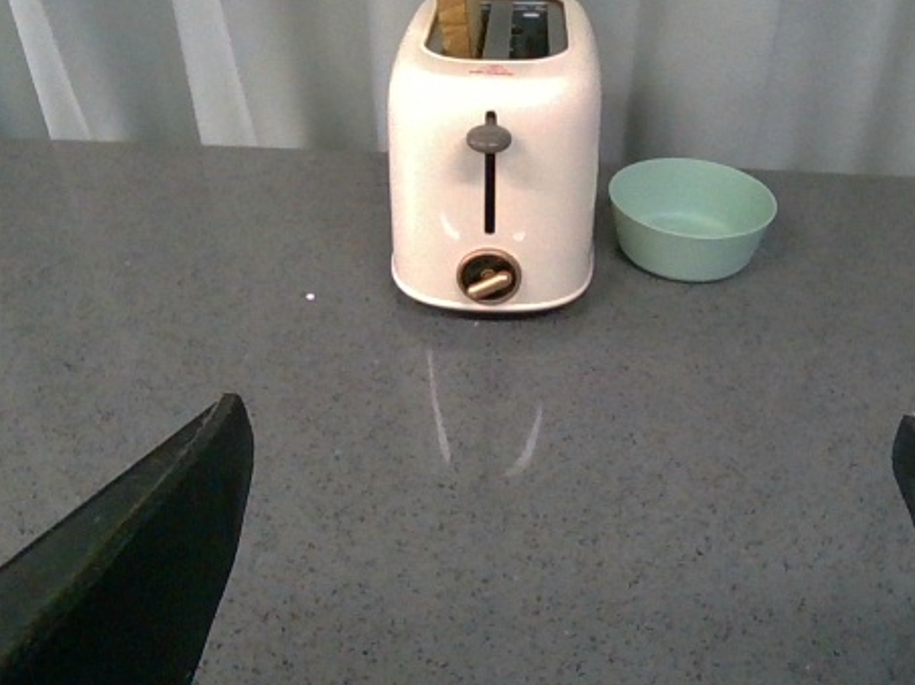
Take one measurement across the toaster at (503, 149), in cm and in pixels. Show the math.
Physical size ≈ 12.3 cm
Endpoints: (388, 149), (597, 149)
Size in the image = 597 - 388 = 209 px
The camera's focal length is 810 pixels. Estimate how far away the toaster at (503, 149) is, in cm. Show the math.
Distance from the camera = focal length × physical size / size in the image = 810 × 12.3 / 209 = 47.7 cm
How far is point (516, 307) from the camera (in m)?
0.510
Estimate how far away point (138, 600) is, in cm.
7.5
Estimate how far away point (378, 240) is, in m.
0.622
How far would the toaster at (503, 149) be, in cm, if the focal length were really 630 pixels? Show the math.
Distance from the camera = focal length × physical size / size in the image = 630 × 12.3 / 209 = 37.1 cm
